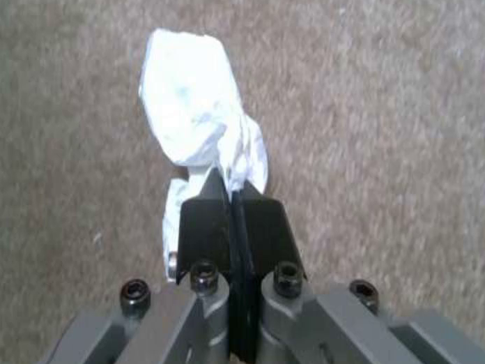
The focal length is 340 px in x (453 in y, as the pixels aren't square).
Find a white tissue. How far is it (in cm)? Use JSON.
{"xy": [203, 131], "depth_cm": 14.6}
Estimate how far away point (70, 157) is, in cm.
16.6
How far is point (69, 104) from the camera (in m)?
0.177
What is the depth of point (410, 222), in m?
0.152
